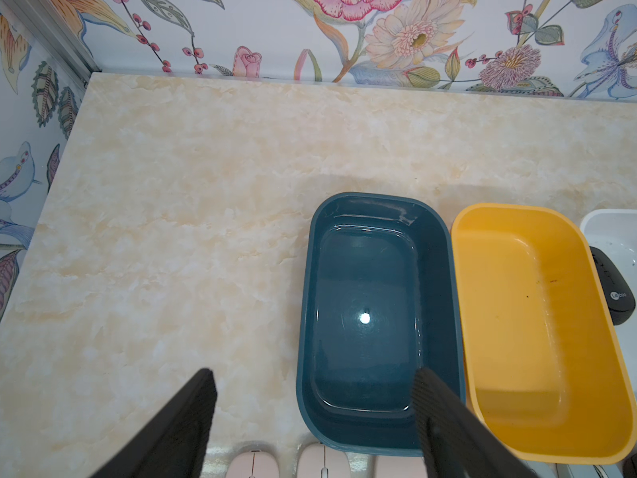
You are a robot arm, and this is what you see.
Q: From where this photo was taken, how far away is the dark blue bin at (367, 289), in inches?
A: Approx. 13.7 in
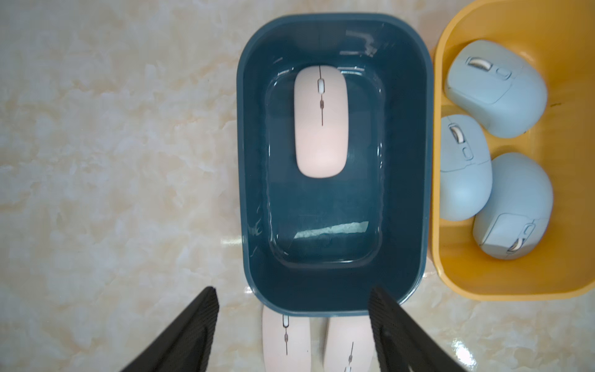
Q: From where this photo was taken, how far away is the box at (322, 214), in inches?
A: Approx. 9.7 in
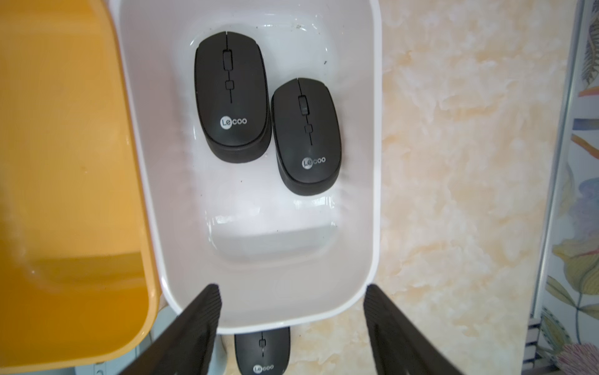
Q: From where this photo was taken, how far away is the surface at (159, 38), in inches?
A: Approx. 6.0 in
